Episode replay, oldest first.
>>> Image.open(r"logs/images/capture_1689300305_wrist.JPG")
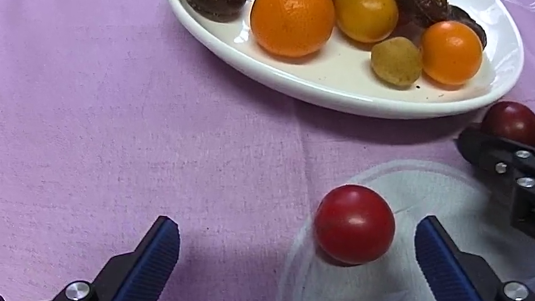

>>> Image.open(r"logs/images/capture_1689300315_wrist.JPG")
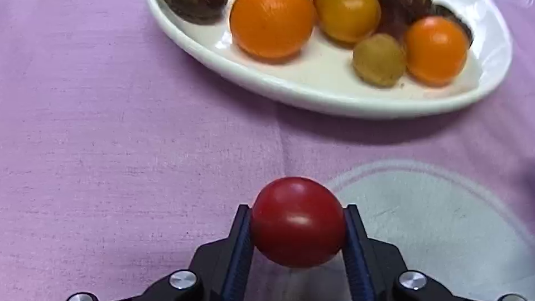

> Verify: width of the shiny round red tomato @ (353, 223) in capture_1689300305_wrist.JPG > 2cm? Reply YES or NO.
YES
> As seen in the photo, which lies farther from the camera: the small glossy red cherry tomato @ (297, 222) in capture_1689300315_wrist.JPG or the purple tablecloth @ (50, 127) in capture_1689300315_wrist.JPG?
the purple tablecloth
